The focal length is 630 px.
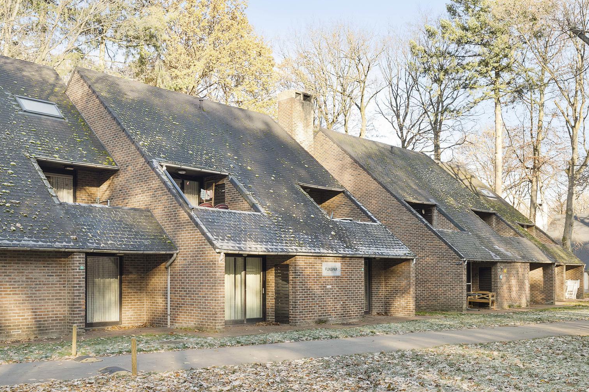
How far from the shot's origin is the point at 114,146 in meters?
19.9

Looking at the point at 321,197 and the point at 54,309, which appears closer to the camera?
the point at 54,309

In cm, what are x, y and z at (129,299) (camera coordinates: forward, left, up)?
(1818, 478, -299)

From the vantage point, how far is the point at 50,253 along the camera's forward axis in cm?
1549

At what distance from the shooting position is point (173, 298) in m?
17.6

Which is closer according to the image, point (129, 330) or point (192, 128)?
point (129, 330)

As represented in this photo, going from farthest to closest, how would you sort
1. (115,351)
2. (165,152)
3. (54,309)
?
1. (165,152)
2. (54,309)
3. (115,351)

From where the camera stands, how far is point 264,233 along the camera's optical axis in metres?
18.0

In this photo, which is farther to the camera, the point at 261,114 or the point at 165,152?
the point at 261,114

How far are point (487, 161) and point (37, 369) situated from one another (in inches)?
1892

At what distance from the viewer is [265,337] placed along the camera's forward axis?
49.9 ft

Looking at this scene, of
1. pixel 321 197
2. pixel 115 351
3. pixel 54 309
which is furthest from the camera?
pixel 321 197

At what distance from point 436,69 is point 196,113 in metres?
21.9

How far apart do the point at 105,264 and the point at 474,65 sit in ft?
90.9

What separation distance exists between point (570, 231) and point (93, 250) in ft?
101

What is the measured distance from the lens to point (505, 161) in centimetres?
5022

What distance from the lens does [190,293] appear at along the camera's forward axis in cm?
1719

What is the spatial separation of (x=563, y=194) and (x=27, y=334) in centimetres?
5103

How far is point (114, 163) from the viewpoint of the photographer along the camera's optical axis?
64.2ft

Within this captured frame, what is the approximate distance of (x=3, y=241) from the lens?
45.5ft

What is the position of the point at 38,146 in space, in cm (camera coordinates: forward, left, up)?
(1788, 726, 141)

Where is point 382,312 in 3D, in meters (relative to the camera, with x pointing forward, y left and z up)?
(23.30, -3.24, -4.30)

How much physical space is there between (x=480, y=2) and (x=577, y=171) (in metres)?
18.4
